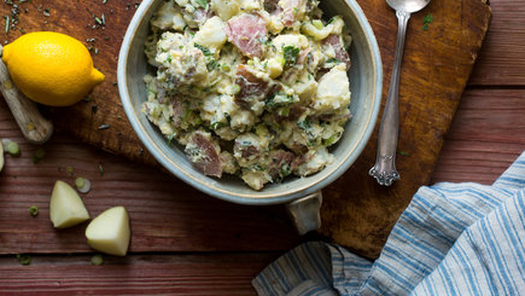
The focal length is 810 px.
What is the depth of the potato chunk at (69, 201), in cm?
70.4
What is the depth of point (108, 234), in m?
0.702
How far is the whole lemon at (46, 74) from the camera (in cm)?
63.3
